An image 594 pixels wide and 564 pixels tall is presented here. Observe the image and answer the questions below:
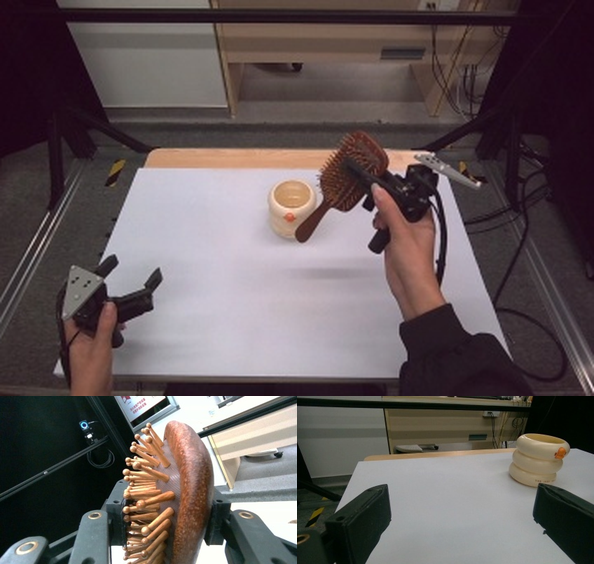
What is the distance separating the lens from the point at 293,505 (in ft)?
1.204

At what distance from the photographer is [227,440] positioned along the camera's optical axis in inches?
49.88

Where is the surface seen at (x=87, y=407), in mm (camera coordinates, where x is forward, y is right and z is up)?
(1417, -570, 678)

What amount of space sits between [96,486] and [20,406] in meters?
0.819

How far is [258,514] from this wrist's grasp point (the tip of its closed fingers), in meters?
0.396

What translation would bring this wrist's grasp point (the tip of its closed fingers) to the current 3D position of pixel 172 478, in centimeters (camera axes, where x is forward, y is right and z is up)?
(-2.9, 0.5, 0.7)

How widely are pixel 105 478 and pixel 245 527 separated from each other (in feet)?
5.050

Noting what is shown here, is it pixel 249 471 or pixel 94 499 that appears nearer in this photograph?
pixel 94 499

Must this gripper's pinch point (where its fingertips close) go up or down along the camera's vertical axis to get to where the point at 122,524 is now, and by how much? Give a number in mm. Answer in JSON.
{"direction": "down", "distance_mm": 18}

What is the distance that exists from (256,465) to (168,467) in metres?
1.900

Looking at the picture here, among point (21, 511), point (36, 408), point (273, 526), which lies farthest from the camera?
point (36, 408)

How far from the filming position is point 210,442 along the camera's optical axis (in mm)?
1336

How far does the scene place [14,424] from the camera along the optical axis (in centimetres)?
107.3

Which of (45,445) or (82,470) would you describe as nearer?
(45,445)

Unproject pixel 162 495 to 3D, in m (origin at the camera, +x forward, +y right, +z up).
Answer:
(0.083, 0.008, -0.008)

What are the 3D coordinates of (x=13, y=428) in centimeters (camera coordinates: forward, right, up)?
(106.6, -95.2, 36.7)

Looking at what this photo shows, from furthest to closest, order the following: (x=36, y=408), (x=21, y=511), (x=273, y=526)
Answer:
(x=36, y=408) > (x=21, y=511) > (x=273, y=526)

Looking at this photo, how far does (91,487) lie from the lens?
1.432 metres

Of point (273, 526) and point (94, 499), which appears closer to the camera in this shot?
point (273, 526)

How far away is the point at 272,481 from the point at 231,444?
1.572 feet

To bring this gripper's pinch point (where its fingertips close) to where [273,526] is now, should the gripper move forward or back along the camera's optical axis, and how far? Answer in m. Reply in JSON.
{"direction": "forward", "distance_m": 0.216}

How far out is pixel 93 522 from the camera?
71 mm

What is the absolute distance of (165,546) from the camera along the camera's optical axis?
84 millimetres

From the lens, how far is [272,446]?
112.9cm

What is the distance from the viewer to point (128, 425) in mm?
1430

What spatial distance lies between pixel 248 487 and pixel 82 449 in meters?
1.571
